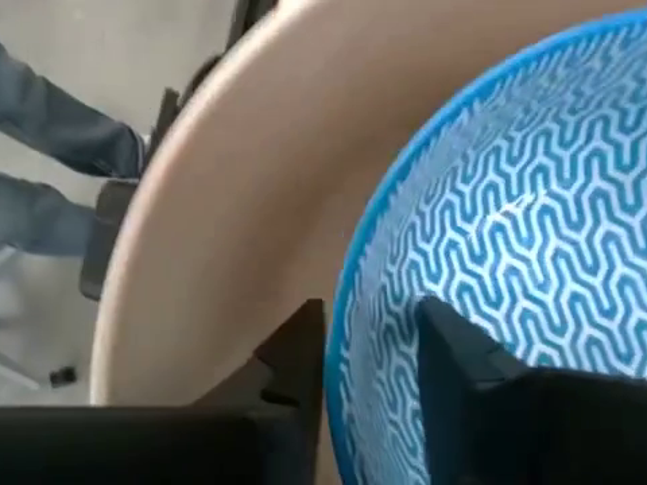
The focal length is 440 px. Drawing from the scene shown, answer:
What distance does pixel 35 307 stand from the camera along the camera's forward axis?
4.047 ft

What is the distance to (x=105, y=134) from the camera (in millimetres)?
973

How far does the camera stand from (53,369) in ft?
3.932

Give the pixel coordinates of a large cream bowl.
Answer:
[221,202]

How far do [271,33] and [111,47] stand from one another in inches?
61.67

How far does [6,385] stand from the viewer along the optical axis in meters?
1.221

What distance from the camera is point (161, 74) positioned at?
131.9 cm

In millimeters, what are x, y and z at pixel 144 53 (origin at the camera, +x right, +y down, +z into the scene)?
(-564, -597, 1341)

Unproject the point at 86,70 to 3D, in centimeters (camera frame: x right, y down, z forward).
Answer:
(-77.5, -56.3, 138.0)

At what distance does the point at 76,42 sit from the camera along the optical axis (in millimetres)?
1407

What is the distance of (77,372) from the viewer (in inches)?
46.64

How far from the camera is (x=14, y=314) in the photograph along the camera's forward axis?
1245 mm

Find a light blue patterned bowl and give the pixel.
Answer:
[543,202]
